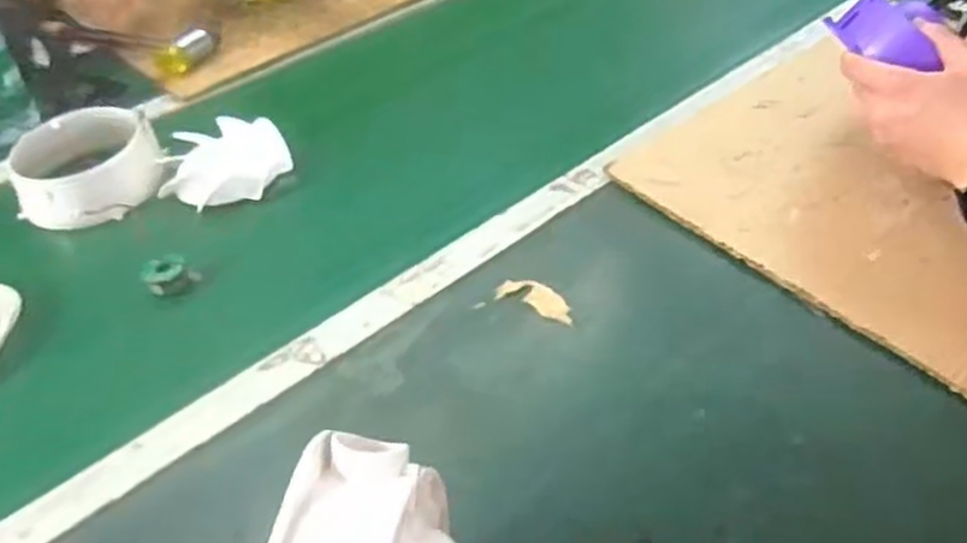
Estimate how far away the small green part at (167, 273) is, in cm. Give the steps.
Opposite edges: (140, 277), (201, 277)
True span ~ 5.0 cm
Span in the image = 201 - 140 = 61 px
Focal length ~ 870 px
Distance = focal length * true span / span in the image = 870 * 5.0 / 61 = 71.3 cm
